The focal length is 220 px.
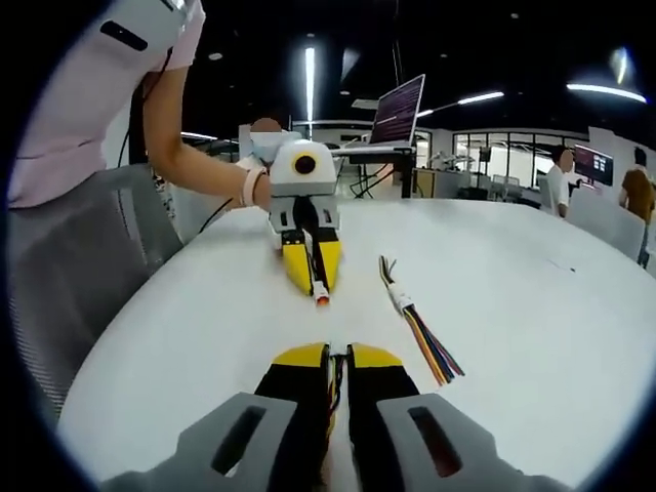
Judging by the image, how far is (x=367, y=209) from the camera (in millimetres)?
497

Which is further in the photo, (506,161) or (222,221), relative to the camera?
(506,161)

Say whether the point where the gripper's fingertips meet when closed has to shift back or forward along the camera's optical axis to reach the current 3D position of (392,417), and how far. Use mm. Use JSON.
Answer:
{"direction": "back", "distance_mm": 79}

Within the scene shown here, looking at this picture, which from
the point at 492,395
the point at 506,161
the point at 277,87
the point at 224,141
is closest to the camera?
the point at 492,395

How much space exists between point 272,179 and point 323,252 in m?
0.109

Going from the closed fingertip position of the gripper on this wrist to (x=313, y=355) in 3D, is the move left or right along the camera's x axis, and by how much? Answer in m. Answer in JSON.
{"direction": "left", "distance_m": 0.022}

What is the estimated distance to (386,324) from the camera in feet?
0.500

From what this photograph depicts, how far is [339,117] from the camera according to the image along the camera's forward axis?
550.2 centimetres

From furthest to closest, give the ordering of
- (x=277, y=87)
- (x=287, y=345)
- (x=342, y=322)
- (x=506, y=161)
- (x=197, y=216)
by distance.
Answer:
(x=506, y=161) > (x=277, y=87) > (x=197, y=216) > (x=342, y=322) > (x=287, y=345)

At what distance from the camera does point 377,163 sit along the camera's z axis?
599mm

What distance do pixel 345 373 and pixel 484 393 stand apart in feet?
0.286

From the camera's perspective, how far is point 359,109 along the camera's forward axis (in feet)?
16.798

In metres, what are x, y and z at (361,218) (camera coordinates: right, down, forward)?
(0.054, -0.064, 0.424)

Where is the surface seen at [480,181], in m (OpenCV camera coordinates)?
(3.745, -1.778, 4.453)

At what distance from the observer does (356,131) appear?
5643 millimetres

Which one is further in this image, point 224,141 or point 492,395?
point 224,141

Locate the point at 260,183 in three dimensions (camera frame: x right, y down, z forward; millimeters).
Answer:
(-109, -100, 300)

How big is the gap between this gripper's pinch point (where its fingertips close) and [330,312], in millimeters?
45

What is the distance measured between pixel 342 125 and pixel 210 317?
260.13 inches

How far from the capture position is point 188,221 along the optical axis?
2.674 ft

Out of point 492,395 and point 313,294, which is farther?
point 313,294

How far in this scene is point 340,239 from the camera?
31.8 centimetres

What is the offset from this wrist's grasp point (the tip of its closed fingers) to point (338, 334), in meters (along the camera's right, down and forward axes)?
(-0.008, 0.004, 0.018)

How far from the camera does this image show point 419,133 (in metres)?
5.313

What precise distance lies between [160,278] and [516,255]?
50.7 centimetres

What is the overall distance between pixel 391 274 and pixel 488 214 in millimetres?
460

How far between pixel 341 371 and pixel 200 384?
3.55 inches
